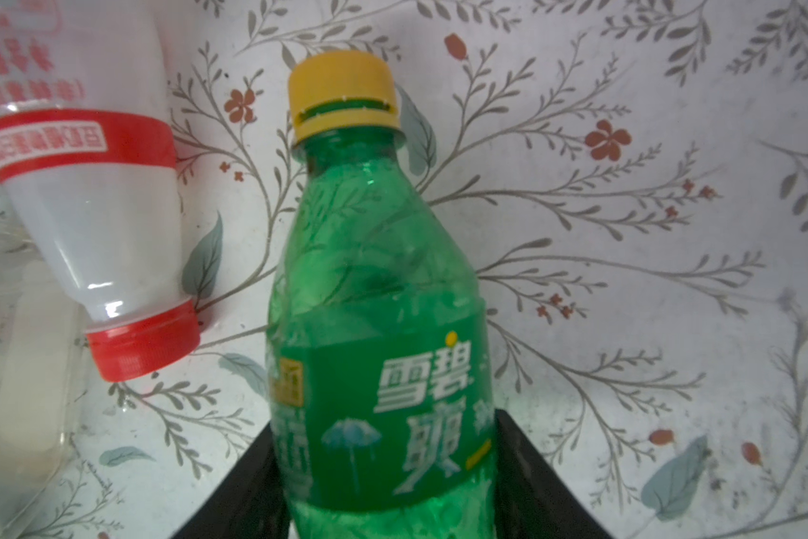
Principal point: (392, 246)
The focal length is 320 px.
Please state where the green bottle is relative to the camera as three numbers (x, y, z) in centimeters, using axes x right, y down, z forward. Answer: 0.4, 3.7, 6.1
